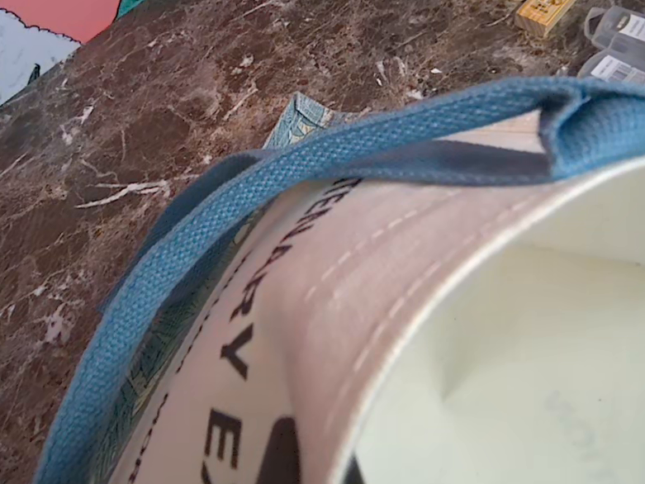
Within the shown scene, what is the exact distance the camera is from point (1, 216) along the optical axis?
47.1 centimetres

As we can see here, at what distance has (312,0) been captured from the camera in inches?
21.32

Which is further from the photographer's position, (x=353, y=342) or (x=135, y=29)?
(x=135, y=29)

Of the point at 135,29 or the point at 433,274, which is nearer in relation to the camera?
the point at 433,274

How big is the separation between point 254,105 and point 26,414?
274 millimetres

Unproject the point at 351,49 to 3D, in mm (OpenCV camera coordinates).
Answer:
(26, -169, 499)

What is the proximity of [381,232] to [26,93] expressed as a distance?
0.56m

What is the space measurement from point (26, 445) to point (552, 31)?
1.635 ft

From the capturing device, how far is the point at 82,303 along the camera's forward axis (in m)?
0.42

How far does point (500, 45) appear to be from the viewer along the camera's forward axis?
475mm

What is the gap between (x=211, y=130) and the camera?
1.569 feet

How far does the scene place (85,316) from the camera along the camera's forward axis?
415mm

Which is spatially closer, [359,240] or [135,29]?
[359,240]

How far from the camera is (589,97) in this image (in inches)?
4.12

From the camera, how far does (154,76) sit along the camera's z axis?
52.4cm

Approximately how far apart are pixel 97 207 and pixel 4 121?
0.538ft

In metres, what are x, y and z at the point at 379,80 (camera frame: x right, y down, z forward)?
(0.050, -0.135, 0.476)
